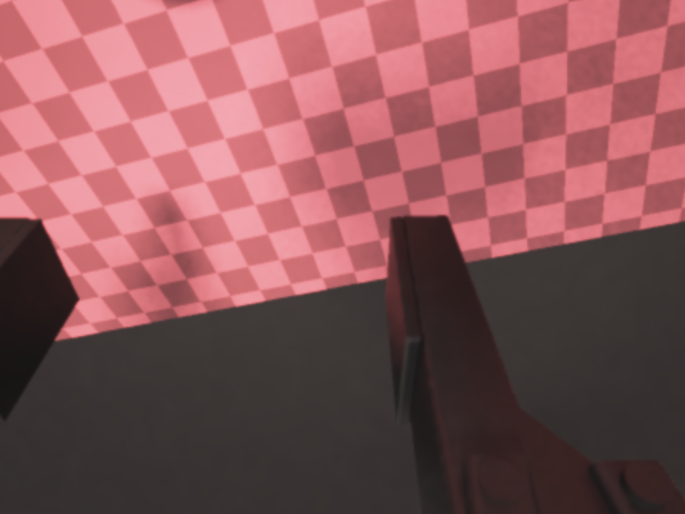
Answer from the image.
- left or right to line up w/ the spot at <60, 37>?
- Left.
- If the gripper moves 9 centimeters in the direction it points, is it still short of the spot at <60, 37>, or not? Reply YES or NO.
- NO.
